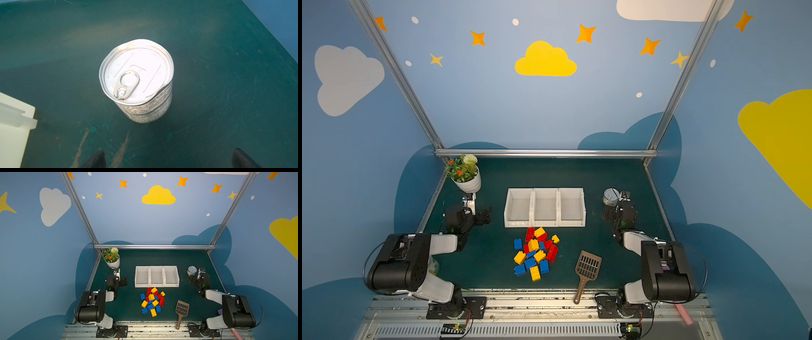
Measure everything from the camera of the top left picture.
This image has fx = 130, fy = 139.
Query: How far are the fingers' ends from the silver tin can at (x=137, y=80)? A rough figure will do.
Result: 3 inches.
